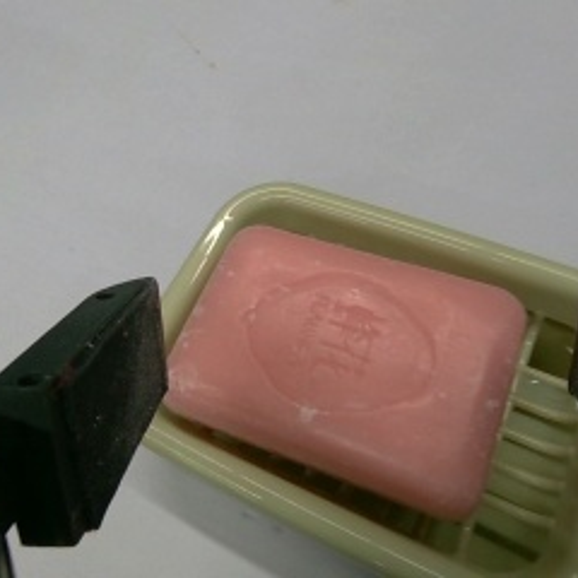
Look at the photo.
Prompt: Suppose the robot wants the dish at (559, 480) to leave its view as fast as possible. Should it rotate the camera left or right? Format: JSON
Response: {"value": "left"}

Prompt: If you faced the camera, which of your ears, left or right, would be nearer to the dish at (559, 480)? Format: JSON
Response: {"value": "left"}

